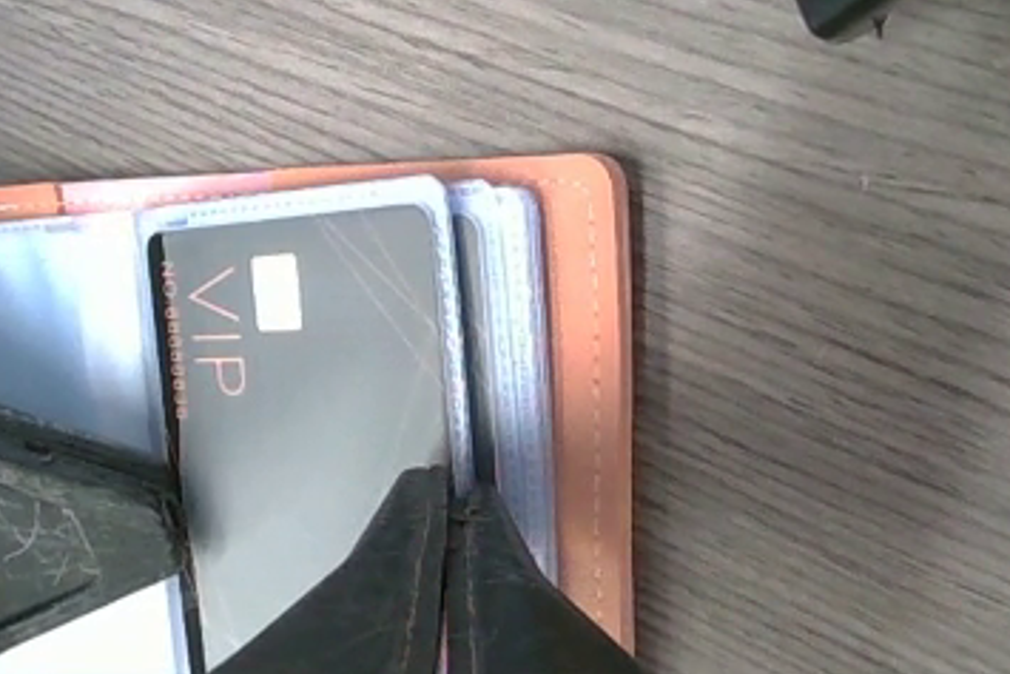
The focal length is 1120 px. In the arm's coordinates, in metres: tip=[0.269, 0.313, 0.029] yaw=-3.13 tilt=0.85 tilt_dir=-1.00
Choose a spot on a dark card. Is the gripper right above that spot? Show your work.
Dark card: at (300, 322)
Going straight down, the gripper lands at: (499, 480)
Gap right in the picture ~ -0.026 m
Gap up in the picture ~ 0.022 m
Picture right, in the arm's axes = (cos(yaw), sin(yaw)) = (cos(-3.13), sin(-3.13)) = (-1.000, -0.012)
Picture up, in the arm's axes = (-sin(yaw), cos(yaw)) = (0.012, -1.000)
Move = gap right * picture right + gap up * picture up = -0.026 * (-1.000, -0.012) + 0.022 * (0.012, -1.000) = (0.026, -0.022) m
New position = tip + move = (0.269, 0.313) + (0.026, -0.022) = (0.295, 0.291) m
Length of the move = sqrt(0.026**2 + (-0.022)**2) = 0.034 m
Lined up (within 0.02 m)? 0.034 >= 0.02, so no
